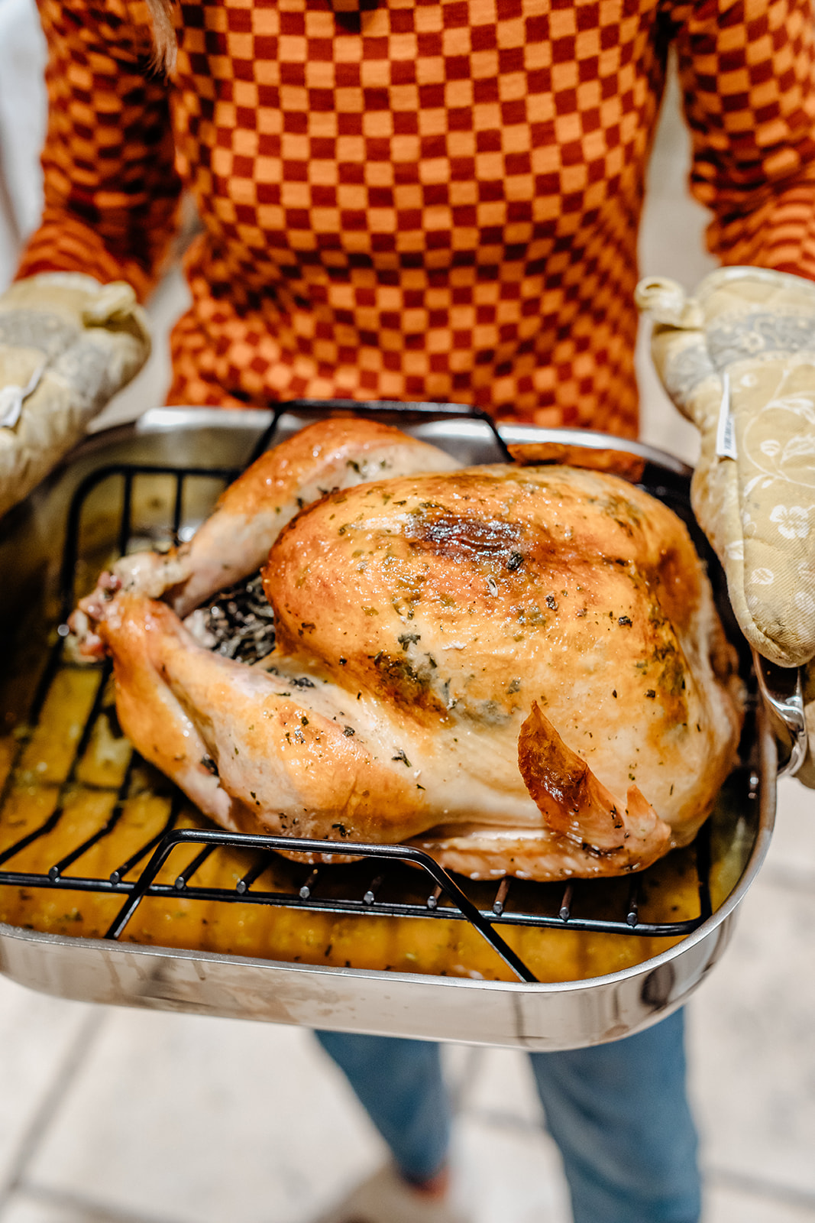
Report the longest visible dimension of the roasted turkey near 433,658. Tell me briefly.
Answer: It measures roughly 0.360m.
